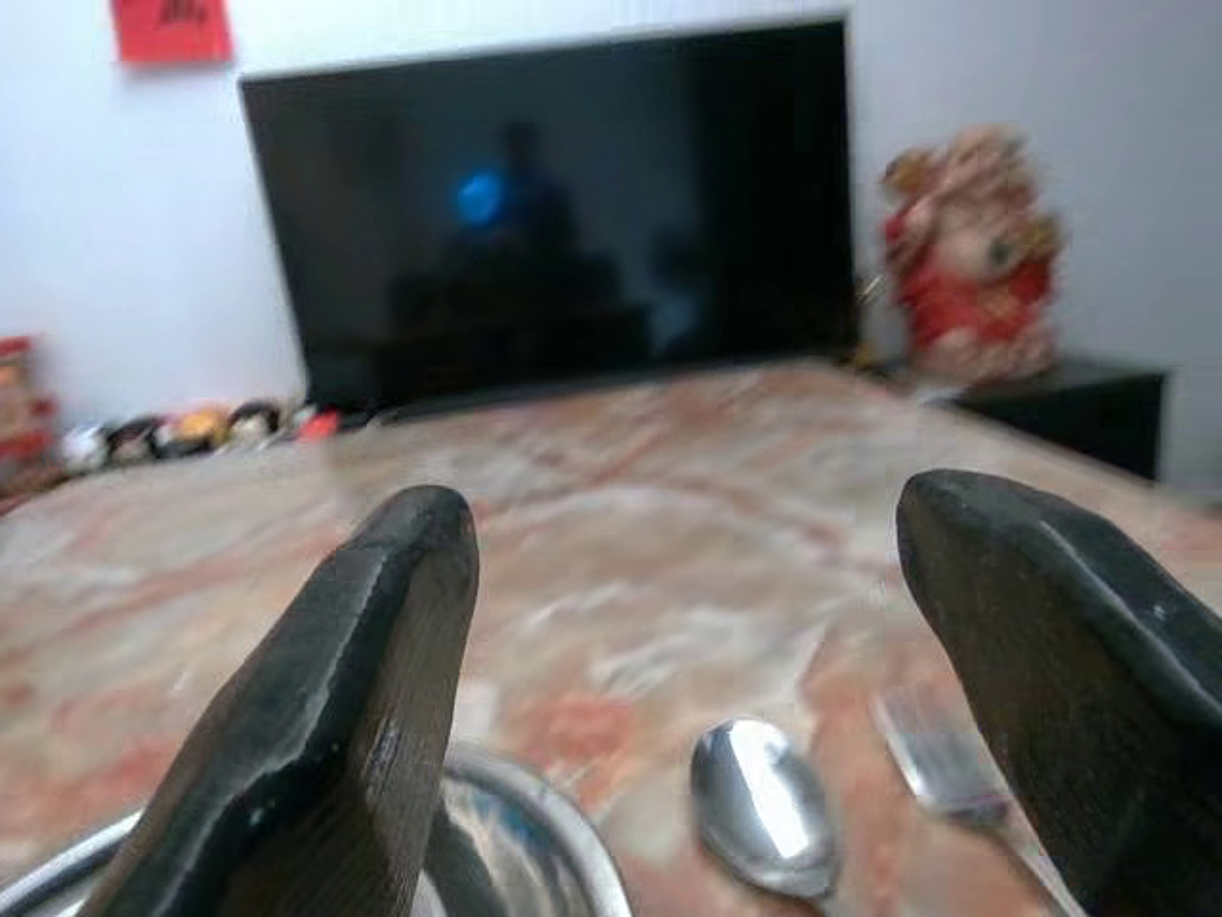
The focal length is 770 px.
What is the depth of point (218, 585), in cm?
50.1
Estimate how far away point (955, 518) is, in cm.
8.8
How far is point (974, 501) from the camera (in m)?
0.087
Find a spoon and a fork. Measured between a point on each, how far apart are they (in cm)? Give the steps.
Spoon: pixel (764, 805), depth ≈ 22.6 cm
Fork: pixel (955, 767), depth ≈ 25.5 cm
Offset in the image plane ≈ 7.0 cm
Depth offset = 25.5 - 22.6 = 2.9 cm
Total distance = √(offset in the image plane² + depth offset²) = √(7.0² + 2.9²) = 7.6 cm
